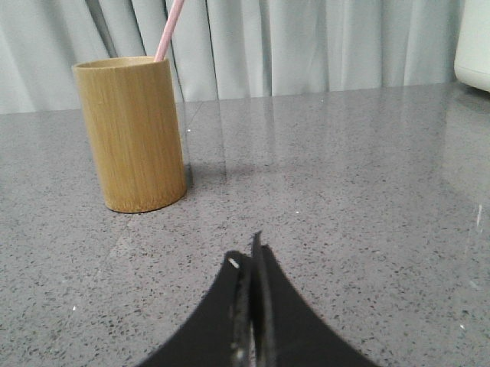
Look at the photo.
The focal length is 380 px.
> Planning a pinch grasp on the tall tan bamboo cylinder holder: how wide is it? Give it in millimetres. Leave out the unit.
77
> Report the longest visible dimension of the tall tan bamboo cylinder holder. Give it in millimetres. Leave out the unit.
149
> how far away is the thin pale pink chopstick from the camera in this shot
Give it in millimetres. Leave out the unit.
319
